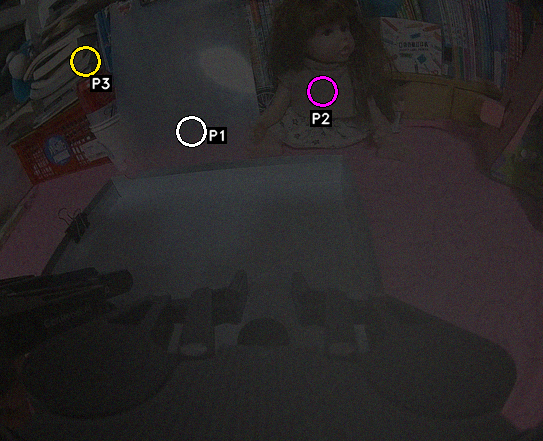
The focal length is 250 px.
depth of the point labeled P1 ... 35.6 cm
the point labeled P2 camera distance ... 30.2 cm
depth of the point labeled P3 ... 29.3 cm
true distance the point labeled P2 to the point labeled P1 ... 19.9 cm
